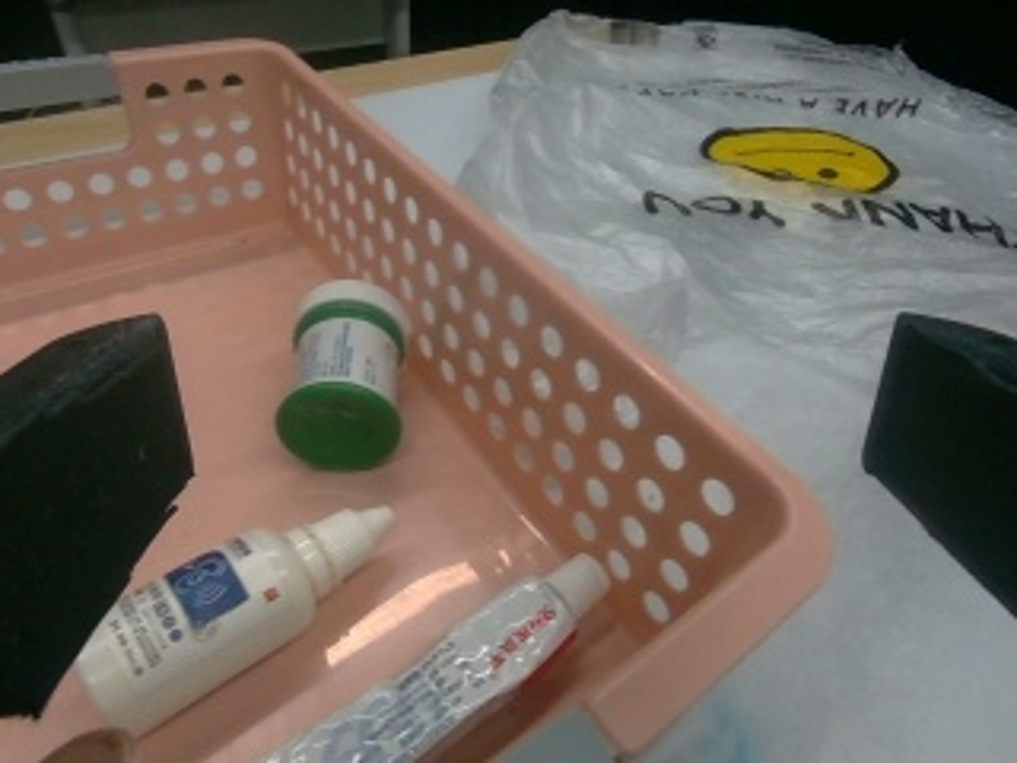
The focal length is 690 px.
Q1. Where in the image can you see a white dropper bottle? Format: JSON
A1. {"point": [214, 615]}

Q2. Can you see the silvery tube? Format: JSON
A2. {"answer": true}

Q3. What distance is the pink perforated basket located at 567,383 from the camera at? I need it in cm. Format: JSON
A3. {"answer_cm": 18.6}

Q4. The green-capped jar less wide than 1.4 cm? Format: JSON
A4. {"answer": false}

